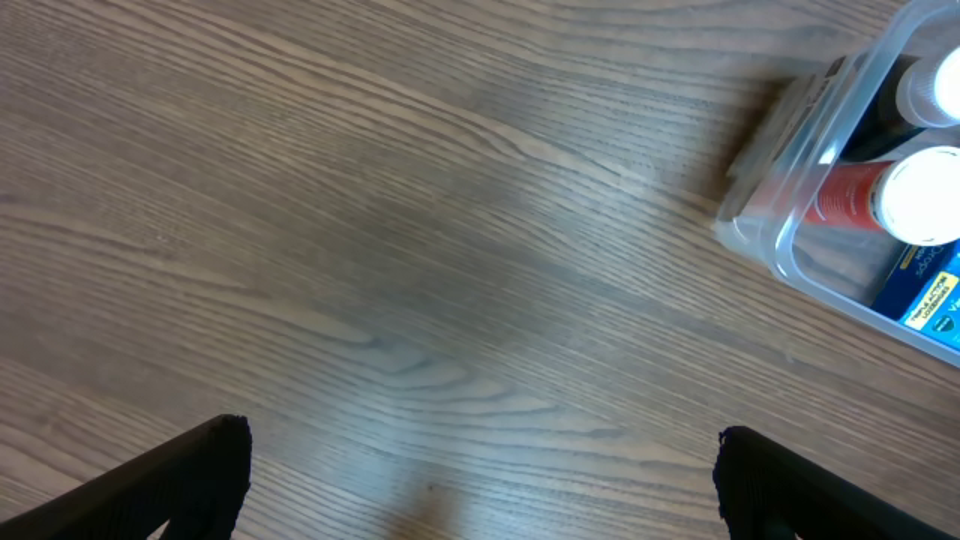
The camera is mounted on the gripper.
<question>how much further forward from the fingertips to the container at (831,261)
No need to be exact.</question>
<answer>211 mm more.</answer>
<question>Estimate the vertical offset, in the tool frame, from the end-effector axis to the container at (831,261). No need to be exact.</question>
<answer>For the arm to point straight at the container at (831,261), its up/down shift in the tool frame is 59 mm down.</answer>
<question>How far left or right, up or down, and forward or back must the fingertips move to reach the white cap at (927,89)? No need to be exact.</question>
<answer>176 mm right, 53 mm up and 132 mm forward to get there.</answer>
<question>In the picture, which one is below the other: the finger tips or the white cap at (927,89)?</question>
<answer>The finger tips appear below the white cap at (927,89) in the picture.</answer>
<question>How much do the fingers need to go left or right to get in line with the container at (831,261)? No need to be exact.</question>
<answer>Looks like 225 mm right.</answer>
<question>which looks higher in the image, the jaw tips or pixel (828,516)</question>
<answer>The jaw tips are higher in the image.</answer>
